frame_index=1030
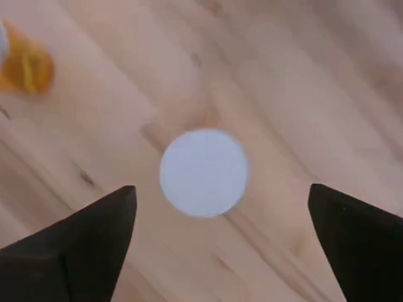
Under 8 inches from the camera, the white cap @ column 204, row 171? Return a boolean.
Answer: True
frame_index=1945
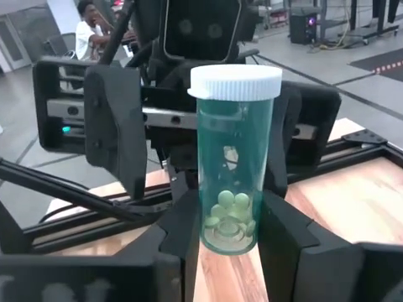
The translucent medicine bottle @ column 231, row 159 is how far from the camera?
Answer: 3.3 inches
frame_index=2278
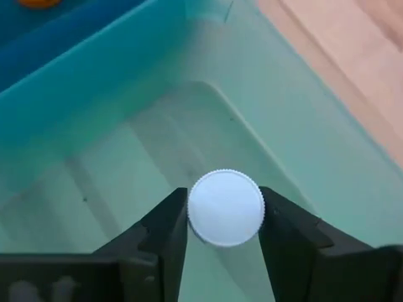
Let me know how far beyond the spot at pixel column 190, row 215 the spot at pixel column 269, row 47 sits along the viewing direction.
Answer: 3.4 inches
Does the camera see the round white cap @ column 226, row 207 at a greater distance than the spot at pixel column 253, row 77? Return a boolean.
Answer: False
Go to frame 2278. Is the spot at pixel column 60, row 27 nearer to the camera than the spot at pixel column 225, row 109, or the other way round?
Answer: The spot at pixel column 60, row 27
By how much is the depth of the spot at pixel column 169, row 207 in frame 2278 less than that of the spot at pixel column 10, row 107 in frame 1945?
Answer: 148.9 inches
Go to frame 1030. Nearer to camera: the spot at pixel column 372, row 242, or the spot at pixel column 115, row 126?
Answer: The spot at pixel column 372, row 242
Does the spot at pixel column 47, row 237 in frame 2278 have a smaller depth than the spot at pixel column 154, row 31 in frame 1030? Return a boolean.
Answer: True
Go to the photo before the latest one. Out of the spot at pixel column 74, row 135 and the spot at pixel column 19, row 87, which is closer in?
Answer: The spot at pixel column 74, row 135
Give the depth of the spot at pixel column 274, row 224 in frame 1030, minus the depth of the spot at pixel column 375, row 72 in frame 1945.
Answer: -105.2 inches
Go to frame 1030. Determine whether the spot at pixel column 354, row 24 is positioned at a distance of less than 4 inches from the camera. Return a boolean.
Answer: False
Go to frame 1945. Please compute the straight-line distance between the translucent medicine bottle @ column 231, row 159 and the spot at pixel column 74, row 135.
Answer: 5.1 inches
